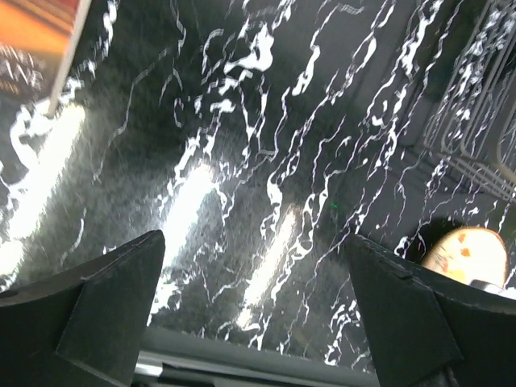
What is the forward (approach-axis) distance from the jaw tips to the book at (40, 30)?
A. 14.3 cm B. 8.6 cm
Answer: A
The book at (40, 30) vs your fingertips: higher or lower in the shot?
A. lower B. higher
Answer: B
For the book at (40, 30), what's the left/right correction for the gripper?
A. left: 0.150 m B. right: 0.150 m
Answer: A
